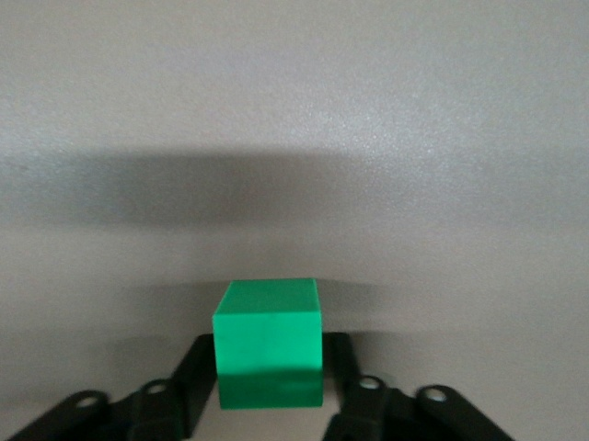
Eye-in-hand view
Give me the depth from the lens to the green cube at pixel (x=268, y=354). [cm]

~11.5 centimeters

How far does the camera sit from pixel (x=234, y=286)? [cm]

~13.8 centimeters

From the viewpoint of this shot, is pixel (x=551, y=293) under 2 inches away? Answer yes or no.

no

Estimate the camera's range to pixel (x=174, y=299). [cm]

~14.4 centimeters

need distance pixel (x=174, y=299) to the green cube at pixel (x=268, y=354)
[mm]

~51 millimeters

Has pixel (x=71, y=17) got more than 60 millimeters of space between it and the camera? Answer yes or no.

yes

